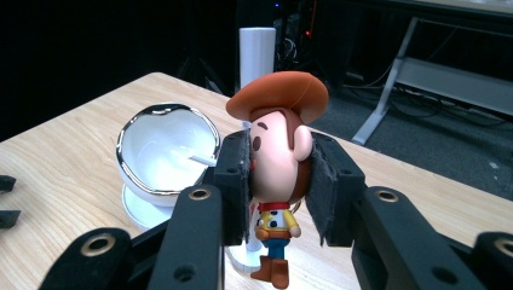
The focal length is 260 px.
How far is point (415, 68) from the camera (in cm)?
138.6
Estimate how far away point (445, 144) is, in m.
1.440
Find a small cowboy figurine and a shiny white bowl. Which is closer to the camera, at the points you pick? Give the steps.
Small cowboy figurine: pixel (280, 102), depth ≈ 10.5 cm
Shiny white bowl: pixel (168, 137), depth ≈ 37.6 cm
Comparison: 10.5 < 37.6
Closer: small cowboy figurine
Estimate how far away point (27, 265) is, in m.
0.305
